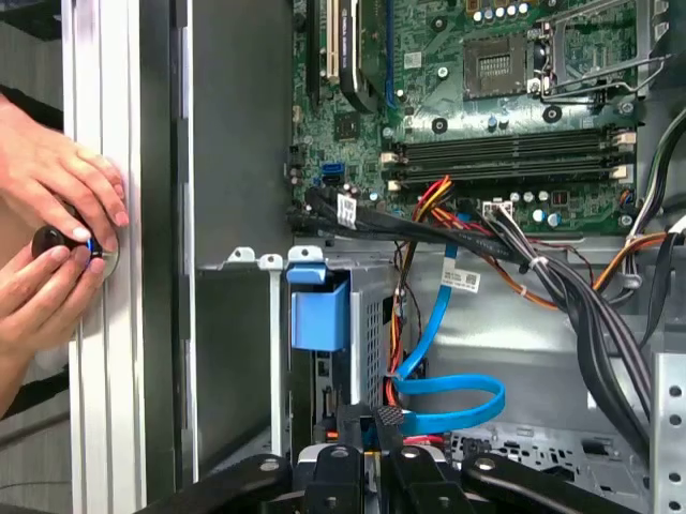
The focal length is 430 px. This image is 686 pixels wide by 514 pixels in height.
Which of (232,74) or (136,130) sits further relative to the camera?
(136,130)

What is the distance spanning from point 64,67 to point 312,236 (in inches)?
14.27

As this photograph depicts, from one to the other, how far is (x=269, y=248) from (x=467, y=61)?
19.6 cm

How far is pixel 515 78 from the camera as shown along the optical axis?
291mm

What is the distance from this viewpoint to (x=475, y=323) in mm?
321

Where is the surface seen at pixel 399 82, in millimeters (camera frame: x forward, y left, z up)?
(320, -44, 135)

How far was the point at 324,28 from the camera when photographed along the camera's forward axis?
1.090 feet

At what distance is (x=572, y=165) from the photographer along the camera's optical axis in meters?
0.27

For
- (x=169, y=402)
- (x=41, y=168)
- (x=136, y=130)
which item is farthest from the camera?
(x=136, y=130)

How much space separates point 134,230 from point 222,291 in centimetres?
23.6

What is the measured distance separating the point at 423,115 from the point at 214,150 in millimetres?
161

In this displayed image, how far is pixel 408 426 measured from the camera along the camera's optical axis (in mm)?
163

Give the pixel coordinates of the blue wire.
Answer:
[455, 420]

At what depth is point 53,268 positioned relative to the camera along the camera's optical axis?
0.40m

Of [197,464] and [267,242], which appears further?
[267,242]

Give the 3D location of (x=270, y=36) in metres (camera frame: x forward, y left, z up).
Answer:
(0.313, 0.052, 0.167)

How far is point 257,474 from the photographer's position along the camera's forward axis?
0.333 feet

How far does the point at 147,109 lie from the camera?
0.20 metres
